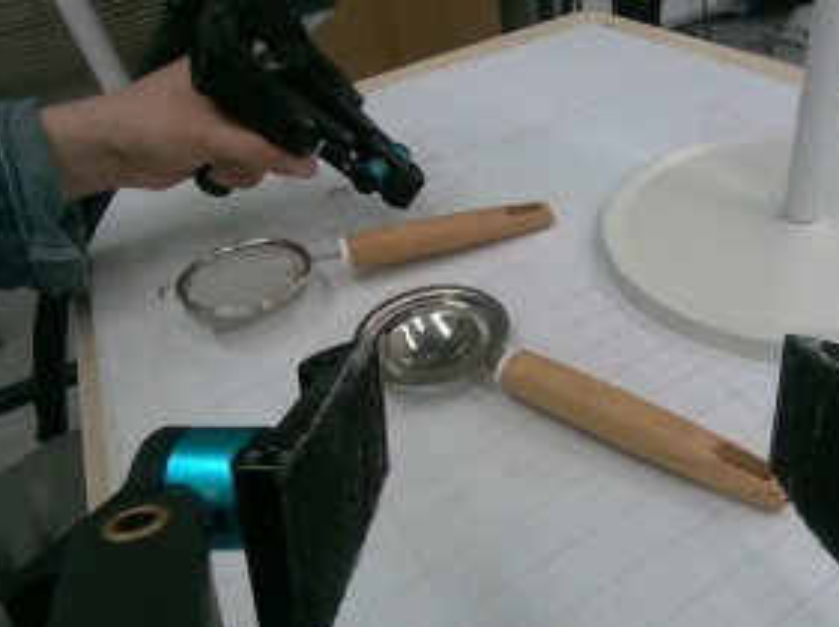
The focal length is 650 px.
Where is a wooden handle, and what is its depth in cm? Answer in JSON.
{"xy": [562, 392], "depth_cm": 25.6}
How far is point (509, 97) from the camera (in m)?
0.548
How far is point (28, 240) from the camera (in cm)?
35.2
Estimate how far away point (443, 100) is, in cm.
56.4
